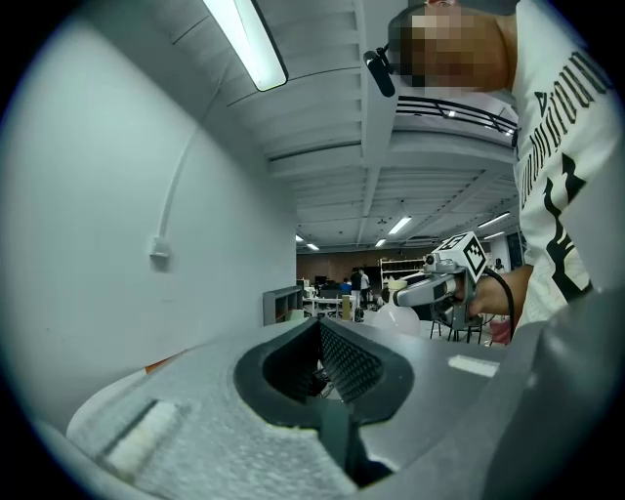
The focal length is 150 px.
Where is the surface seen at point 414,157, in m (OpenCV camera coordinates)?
(1.114, -1.007, 1.300)

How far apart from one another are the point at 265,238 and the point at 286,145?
112.5 centimetres

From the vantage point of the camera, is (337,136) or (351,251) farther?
(351,251)

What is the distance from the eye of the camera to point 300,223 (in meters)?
4.013

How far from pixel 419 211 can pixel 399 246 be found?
83.86 inches

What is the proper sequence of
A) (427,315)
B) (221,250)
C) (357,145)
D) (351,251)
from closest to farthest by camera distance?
(427,315), (221,250), (357,145), (351,251)

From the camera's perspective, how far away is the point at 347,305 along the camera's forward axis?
3782mm

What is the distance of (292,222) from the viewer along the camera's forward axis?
2482 mm

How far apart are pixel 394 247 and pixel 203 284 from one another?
18.509ft

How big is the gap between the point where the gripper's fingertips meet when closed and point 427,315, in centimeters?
23.8

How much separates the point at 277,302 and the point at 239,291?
1.773 ft

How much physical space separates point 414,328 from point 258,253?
1497 mm

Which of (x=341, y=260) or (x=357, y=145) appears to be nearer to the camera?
(x=357, y=145)

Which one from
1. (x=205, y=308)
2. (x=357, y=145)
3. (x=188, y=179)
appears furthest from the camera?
(x=357, y=145)

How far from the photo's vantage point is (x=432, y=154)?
1.187 metres

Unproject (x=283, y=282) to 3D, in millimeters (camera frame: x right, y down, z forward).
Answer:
(-422, 480, 2003)

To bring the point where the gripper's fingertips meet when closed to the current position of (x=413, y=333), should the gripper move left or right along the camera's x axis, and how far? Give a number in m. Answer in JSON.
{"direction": "right", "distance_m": 0.130}

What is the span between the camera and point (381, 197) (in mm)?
2730

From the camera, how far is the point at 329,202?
298.9 cm

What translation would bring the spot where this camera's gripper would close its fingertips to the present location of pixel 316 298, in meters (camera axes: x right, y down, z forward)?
(0.076, 1.404, 4.051)

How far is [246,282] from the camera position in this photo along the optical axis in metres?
1.258

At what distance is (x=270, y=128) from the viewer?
1249 mm

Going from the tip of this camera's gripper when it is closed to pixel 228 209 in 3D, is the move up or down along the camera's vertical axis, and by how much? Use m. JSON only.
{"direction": "up", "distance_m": 0.368}

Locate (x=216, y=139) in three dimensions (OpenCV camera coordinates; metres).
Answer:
(-0.769, -0.862, 0.880)

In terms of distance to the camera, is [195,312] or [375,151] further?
[375,151]

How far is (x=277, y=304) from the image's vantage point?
1584 mm

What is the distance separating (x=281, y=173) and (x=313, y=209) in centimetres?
164.7
